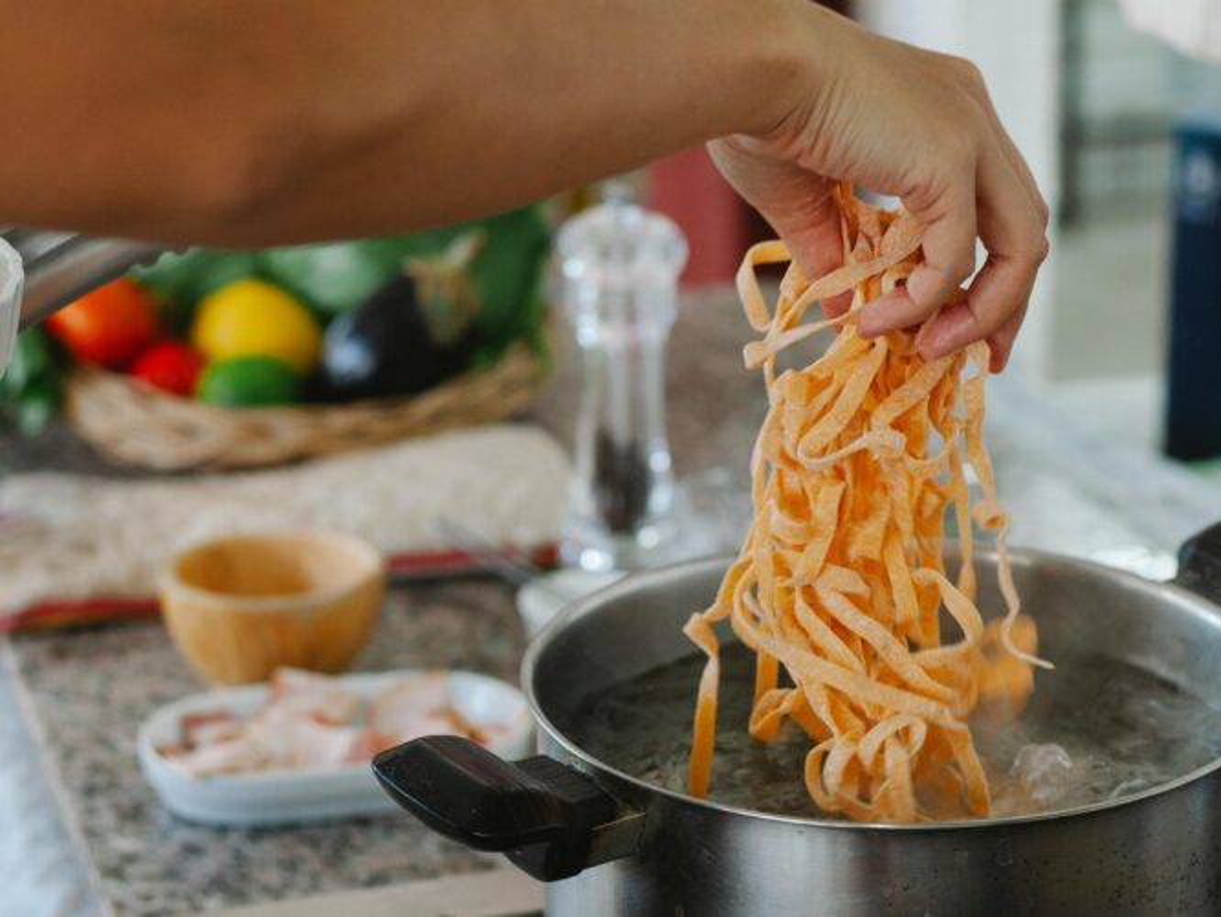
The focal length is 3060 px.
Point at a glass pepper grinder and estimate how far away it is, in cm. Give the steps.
Pixel: (620, 380)
Edges: (616, 567), (620, 182)
Apparent span = √((620 - 616)² + (567 - 182)²) = 385 px
Physical span ≈ 21.9 cm
Depth = focal length · physical span / apparent span = 3060 · 21.9 / 385 = 174.1 cm
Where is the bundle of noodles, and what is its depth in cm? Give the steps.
Pixel: (868, 552)
Edges: (846, 189), (879, 817)
Apparent span = √((879 - 846)² + (817 - 189)²) = 629 px
Physical span ≈ 25.7 cm
Depth = focal length · physical span / apparent span = 3060 · 25.7 / 629 = 125.0 cm
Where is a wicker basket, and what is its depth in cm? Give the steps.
Pixel: (281, 430)
Edges: (79, 433), (527, 400)
Apparent span = √((527 - 79)² + (433 - 400)²) = 449 px
Physical span ≈ 26.8 cm
Depth = focal length · physical span / apparent span = 3060 · 26.8 / 449 = 182.6 cm
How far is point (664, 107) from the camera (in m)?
1.082
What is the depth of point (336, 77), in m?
1.020
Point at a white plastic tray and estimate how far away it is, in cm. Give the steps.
Pixel: (319, 782)
Edges: (147, 782), (528, 716)
Apparent span = √((528 - 147)² + (782 - 716)²) = 387 px
Physical span ≈ 18.6 cm
Depth = focal length · physical span / apparent span = 3060 · 18.6 / 387 = 147.1 cm
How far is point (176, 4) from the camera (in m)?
1.007
